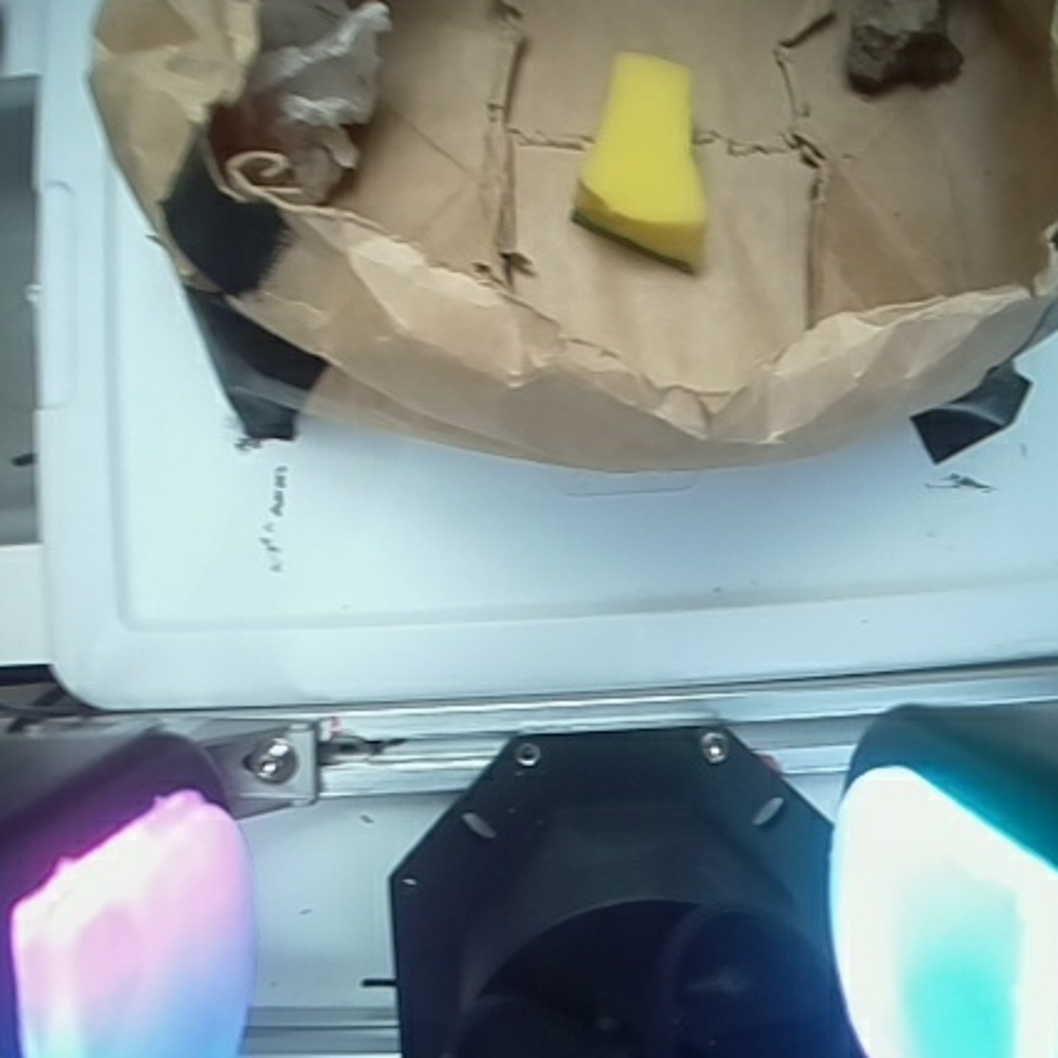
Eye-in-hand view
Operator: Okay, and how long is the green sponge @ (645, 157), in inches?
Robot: 2.4
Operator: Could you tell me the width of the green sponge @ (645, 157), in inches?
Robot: 1.3
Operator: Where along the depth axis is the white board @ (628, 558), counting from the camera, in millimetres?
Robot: 277
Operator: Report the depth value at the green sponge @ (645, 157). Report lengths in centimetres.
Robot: 25.6
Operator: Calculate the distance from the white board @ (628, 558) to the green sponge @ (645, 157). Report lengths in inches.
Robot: 5.1
